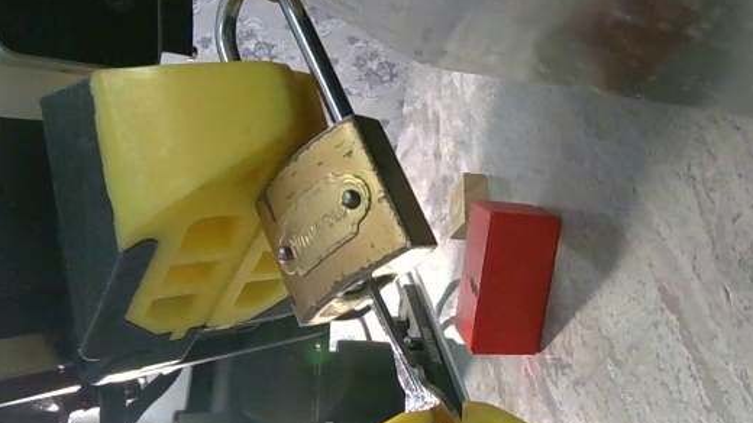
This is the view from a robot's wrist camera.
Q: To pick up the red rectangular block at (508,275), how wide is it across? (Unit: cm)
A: The red rectangular block at (508,275): about 3.6 cm.
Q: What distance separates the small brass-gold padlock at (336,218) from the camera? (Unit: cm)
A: 9.2 cm from the camera.
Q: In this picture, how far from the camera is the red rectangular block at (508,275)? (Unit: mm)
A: That's 224 mm.
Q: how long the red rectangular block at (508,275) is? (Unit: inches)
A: close to 2.4 in
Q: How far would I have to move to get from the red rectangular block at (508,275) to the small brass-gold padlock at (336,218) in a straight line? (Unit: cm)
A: Around 14.2 cm, point to point.
